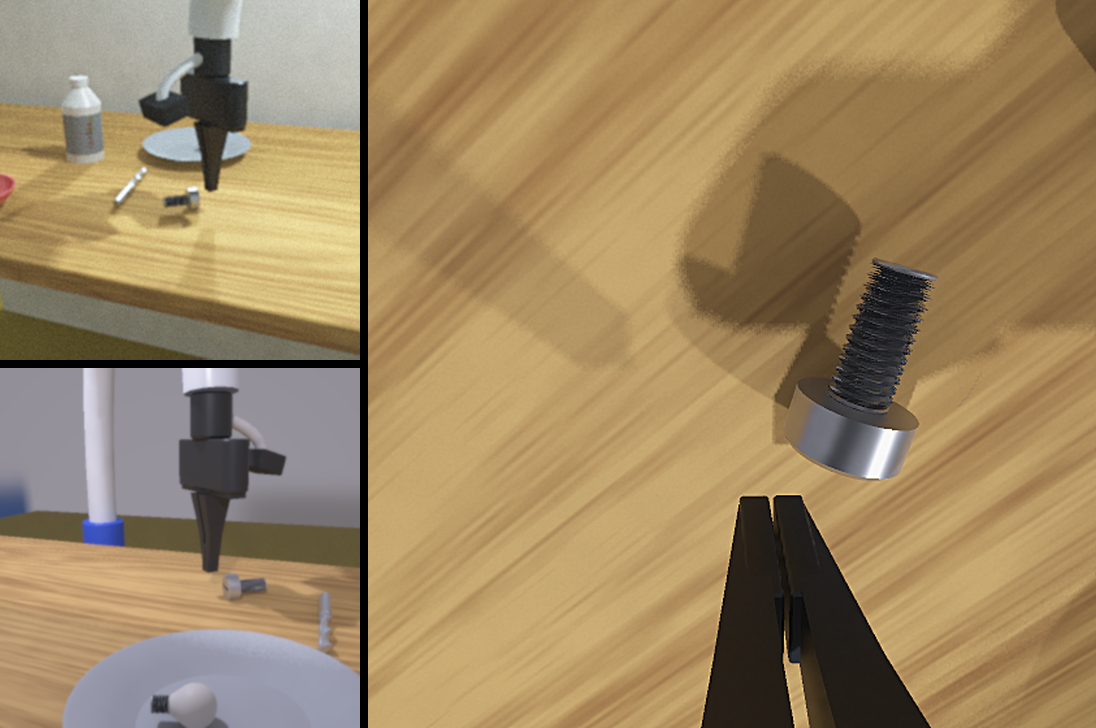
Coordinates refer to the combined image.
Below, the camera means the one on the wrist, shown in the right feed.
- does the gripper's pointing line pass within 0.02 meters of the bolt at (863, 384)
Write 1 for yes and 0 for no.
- 0
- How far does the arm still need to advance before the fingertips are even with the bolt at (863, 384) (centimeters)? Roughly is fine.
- 1 centimeter
